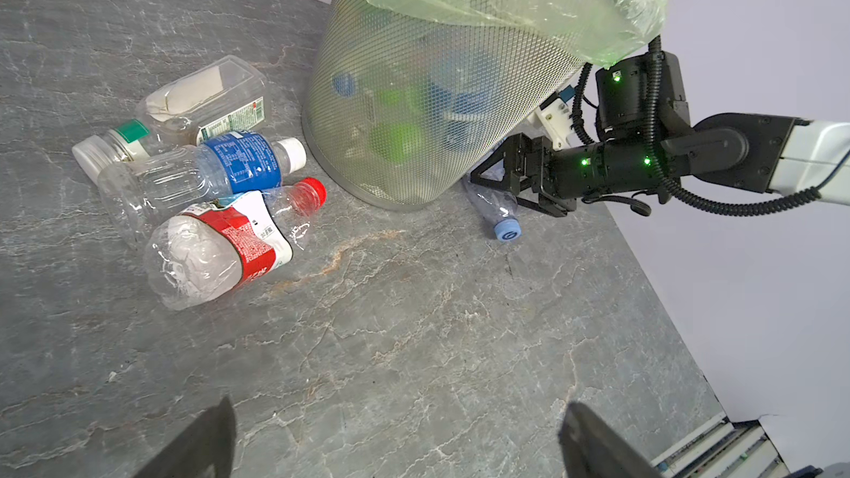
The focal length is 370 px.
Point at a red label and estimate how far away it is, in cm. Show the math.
Position in the image: (225, 220)
Opposite edges: (213, 210), (260, 275)
Apparent size = sqrt((260 - 213)^2 + (275 - 210)^2) = 80 px
Physical size: about 5.5 cm
Depth = focal length * physical size / apparent size = 370 * 5.5 / 80 = 25.4 cm
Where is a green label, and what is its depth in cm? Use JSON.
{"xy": [131, 130], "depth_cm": 29.3}
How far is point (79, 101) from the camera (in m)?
0.328
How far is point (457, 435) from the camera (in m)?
0.341
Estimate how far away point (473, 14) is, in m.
0.245
